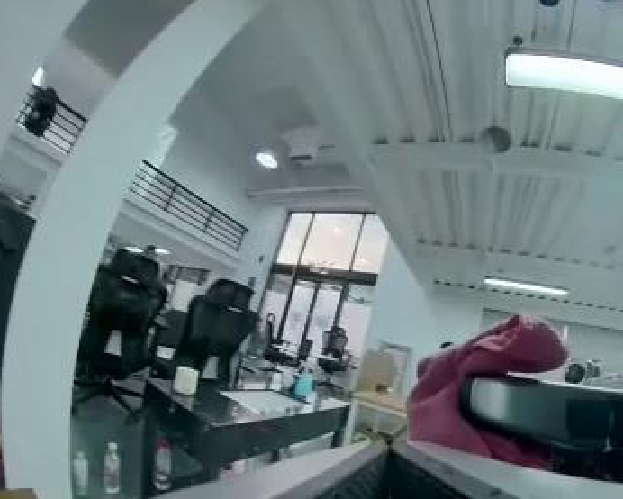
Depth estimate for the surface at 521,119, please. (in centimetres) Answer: Somewhere near 151.8 cm.
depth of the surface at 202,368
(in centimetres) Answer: Somewhere near 171.4 cm.
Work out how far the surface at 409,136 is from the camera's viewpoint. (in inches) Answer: Roughly 85.3 in from the viewpoint.
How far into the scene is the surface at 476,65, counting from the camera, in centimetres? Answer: Looks like 137.6 cm.
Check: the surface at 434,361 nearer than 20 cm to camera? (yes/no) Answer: yes
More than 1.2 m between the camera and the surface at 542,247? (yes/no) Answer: yes
